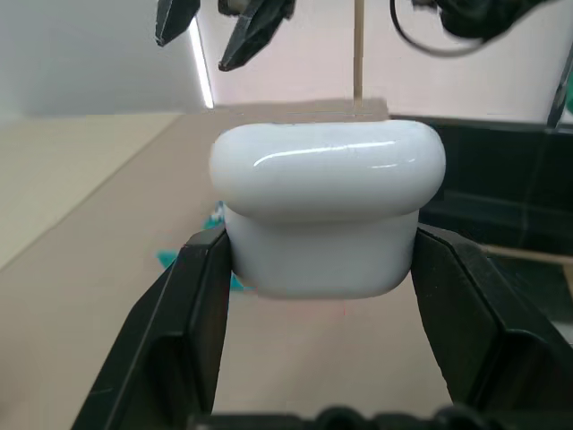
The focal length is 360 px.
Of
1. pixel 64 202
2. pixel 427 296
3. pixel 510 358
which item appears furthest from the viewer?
pixel 64 202

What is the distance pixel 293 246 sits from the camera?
3.46 inches

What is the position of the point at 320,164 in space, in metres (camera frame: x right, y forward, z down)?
(0.007, 0.072, -0.011)

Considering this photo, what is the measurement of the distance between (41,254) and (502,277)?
39.9cm

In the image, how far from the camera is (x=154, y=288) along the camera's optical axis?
69 millimetres

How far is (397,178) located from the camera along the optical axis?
0.07m

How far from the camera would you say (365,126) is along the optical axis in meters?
0.08

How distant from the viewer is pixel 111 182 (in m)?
0.47

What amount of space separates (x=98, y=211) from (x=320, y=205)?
40.2 cm

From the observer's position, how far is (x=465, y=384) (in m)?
0.07

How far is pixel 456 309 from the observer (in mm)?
70

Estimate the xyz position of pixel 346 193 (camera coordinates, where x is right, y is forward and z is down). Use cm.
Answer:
(1.2, 7.3, -0.5)

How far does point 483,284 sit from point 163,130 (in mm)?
648

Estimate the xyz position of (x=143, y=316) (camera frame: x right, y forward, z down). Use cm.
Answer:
(-2.6, 6.4, 1.8)

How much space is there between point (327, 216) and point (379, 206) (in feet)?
0.04

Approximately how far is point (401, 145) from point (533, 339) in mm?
42

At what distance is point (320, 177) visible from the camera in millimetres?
73

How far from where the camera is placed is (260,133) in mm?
77

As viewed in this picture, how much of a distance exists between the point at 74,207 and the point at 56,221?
3.0 centimetres

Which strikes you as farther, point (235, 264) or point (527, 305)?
point (235, 264)

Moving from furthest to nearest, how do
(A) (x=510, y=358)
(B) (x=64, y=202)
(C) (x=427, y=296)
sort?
(B) (x=64, y=202) → (C) (x=427, y=296) → (A) (x=510, y=358)

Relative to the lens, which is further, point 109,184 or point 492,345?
point 109,184

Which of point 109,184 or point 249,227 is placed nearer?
point 249,227
